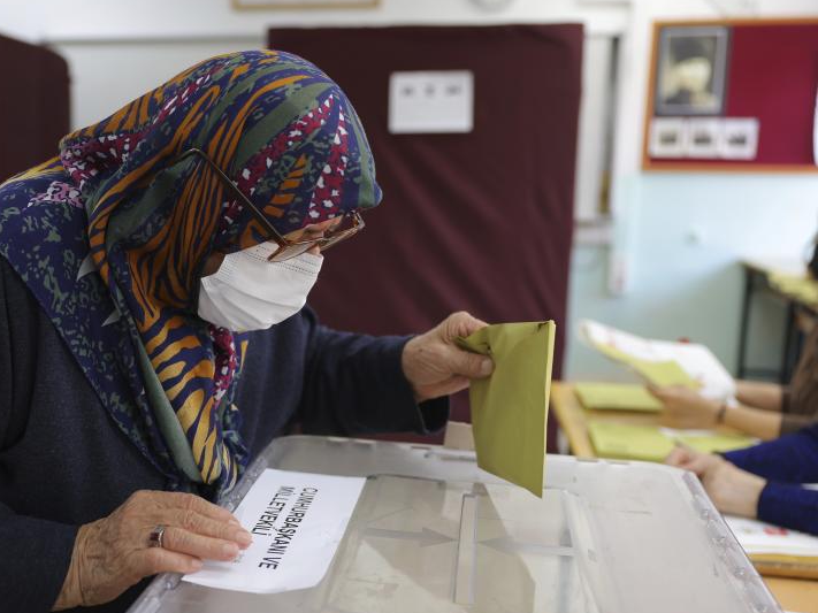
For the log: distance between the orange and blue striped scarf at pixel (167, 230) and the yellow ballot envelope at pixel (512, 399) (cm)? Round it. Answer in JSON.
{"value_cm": 39}

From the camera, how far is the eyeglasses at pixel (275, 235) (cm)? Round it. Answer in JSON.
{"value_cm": 127}

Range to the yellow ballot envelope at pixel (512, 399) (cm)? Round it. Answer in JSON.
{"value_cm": 127}

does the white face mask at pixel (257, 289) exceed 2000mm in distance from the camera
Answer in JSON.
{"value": false}

